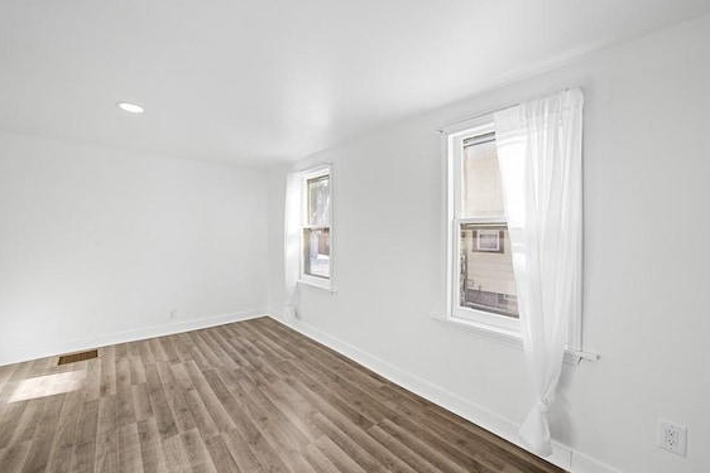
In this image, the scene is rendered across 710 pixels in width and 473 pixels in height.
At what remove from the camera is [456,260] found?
8.12 feet

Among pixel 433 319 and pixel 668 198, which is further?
pixel 433 319

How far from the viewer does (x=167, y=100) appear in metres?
2.33

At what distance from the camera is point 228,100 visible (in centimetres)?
233

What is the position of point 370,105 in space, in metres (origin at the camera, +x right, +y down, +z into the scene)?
(0.12, -1.02, 2.45)

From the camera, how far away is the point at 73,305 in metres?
3.49

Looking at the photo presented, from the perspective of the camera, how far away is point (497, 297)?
2.27 m

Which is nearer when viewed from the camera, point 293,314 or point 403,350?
point 403,350

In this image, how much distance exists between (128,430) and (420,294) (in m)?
2.34

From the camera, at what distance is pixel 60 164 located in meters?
3.38

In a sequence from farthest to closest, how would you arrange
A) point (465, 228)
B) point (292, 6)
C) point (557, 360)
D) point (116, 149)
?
point (116, 149)
point (465, 228)
point (557, 360)
point (292, 6)

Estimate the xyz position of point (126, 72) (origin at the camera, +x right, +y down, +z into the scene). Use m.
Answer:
(-1.41, -1.01, 1.91)

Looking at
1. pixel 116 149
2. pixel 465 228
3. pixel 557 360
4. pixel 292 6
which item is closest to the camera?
pixel 292 6

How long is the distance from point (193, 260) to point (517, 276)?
4.05 meters

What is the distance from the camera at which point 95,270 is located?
3.62 meters

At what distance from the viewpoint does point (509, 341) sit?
2090 millimetres

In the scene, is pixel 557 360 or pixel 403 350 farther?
pixel 403 350

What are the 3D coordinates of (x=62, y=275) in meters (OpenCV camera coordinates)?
(-3.27, 0.44, 3.42)

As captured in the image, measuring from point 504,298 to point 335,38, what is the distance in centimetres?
196

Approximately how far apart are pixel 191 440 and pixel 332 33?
2.58m

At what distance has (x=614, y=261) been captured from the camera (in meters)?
1.69

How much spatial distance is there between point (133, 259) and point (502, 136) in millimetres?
4263

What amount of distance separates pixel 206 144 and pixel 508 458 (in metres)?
3.89
